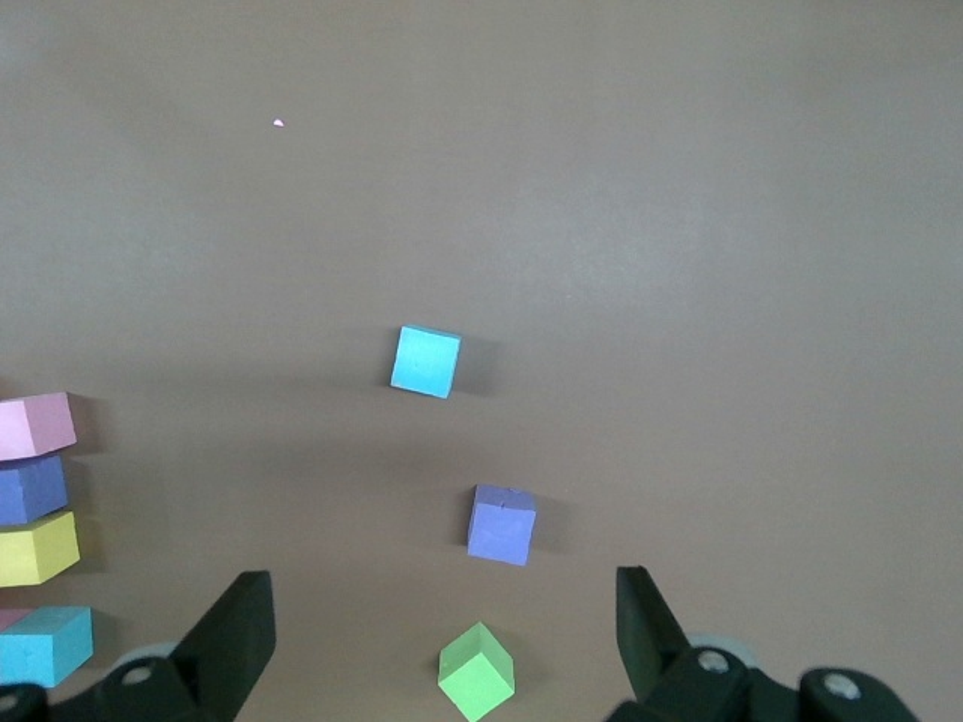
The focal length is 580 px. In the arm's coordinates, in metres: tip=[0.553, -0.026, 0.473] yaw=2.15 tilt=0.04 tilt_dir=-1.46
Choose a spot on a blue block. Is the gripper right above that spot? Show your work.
Blue block: pixel (503, 515)
Spot straight below the gripper: (488, 376)
Gap right in the image ≈ 0.015 m
Gap up in the image ≈ -0.136 m
Image right, in the arm's axes = (cos(yaw), sin(yaw)) = (cos(2.15), sin(2.15)) = (-0.547, 0.837)
Image up, in the arm's axes = (-sin(yaw), cos(yaw)) = (-0.837, -0.547)
Move = gap right × image right + gap up × image up = 0.015 × (-0.547, 0.837) + (-0.136) × (-0.837, -0.547) = (0.106, 0.087) m
New position = tip + move = (0.553, -0.026) + (0.106, 0.087) = (0.659, 0.061) m
Length of the move = √(0.106² + 0.087²) = 0.137 m
Lined up (within 0.02 m)? 0.137 ≥ 0.02, so no
